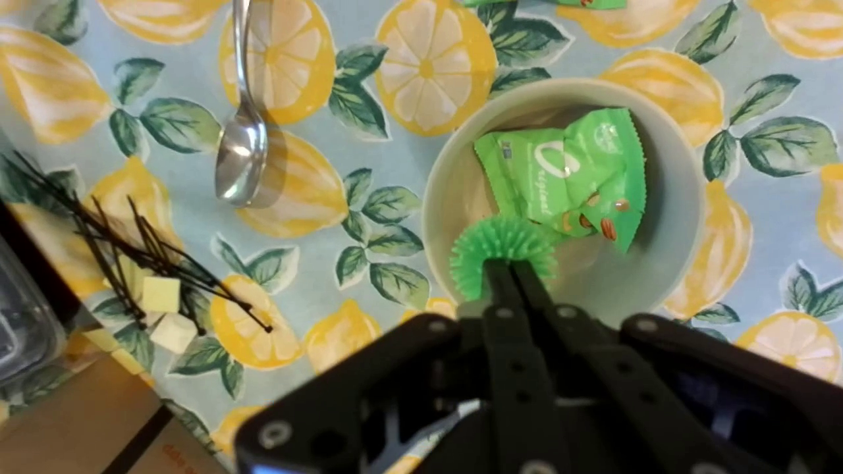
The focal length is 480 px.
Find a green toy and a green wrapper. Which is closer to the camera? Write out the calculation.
Green toy: at (496, 237), depth: about 17.2 cm
Green wrapper: at (546, 164), depth: about 26.9 cm
Compare the depths: 17.2 < 26.9
Answer: green toy
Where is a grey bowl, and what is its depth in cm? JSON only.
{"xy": [681, 197], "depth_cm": 25.3}
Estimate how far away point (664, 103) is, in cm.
28.7
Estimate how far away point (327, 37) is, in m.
0.294
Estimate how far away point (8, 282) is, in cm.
30.6
